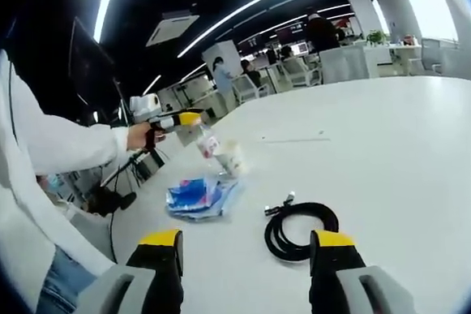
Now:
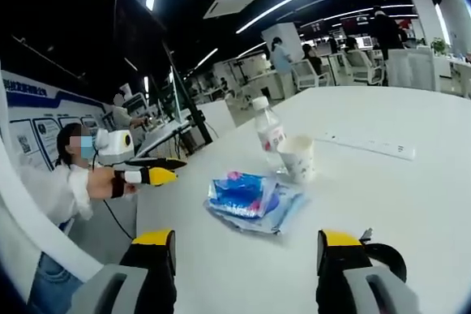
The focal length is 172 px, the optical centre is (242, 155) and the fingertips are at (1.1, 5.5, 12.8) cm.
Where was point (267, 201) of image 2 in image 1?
[212, 194]
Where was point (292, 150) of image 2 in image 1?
[224, 151]
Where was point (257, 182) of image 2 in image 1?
[202, 182]
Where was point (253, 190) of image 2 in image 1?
[199, 188]
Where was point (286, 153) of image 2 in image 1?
[219, 155]
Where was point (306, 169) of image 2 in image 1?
[239, 164]
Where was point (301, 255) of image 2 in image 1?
[242, 227]
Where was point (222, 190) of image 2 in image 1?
[176, 194]
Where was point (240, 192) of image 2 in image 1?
[190, 193]
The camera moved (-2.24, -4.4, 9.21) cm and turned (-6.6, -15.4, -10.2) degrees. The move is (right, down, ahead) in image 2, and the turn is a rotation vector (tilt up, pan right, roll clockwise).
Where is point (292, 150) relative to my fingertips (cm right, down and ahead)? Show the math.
Match in image 1: (224, 151)
Lens distortion: too large to triangulate
Estimated depth ≈ 32.2 cm
Right of the camera ≈ 9.6 cm
Down from the camera ≈ -0.9 cm
Offset = (right, down, depth) - fingertips = (9.6, -0.9, 32.2) - (1.1, 5.5, 12.8) = (8.5, -6.4, 19.4) cm
Between the fingers? no
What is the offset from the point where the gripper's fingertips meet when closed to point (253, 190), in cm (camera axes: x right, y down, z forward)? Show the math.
Match in image 1: (199, 188)
Lens distortion: small
Corrected for the turn = (199, 188) rotated by (6.6, 15.4, 10.2) degrees = (243, 163)
Shift in y = 163 - 190 = -27 px
Pixels from centre = 163 - 155 = 8 px
Depth = (focal length × move down - pixels from centre × move ahead) / shift = (172 × (-4.4) - 8 × 9.21) / (-27) = (-756.8 - 73.68) / (-27) = -830.48 / (-27) = 30.8 cm
Right of the camera = (x - centre x) × depth / focal length = (253 - 242) × 30.8 / 172 = 2.0 cm
Down from the camera = (y - centre y) × depth / focal length = (190 - 155) × 30.8 / 172 = 6.3 cm
Offset = (right, down, depth) - fingertips = (2.0, 6.3, 30.8) - (1.1, 5.5, 12.8) = (0.9, 0.8, 18.0) cm
Between the fingers? no
